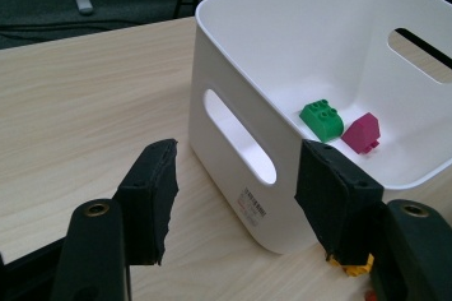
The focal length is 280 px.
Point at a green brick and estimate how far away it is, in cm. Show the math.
Pixel: (322, 120)
Endpoints: (309, 104), (338, 136)
Size in the image = sqrt((338 - 309)^2 + (136 - 104)^2) = 43 px
True size: about 5.3 cm
Depth = focal length * true size / size in the image = 280 * 5.3 / 43 = 34.5 cm
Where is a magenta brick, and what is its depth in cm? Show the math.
Pixel: (363, 132)
Endpoints: (351, 147), (377, 121)
Size in the image = sqrt((377 - 351)^2 + (147 - 121)^2) = 37 px
True size: about 4.3 cm
Depth = focal length * true size / size in the image = 280 * 4.3 / 37 = 32.5 cm
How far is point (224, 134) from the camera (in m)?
0.213
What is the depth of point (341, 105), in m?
0.380
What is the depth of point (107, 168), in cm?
27.6
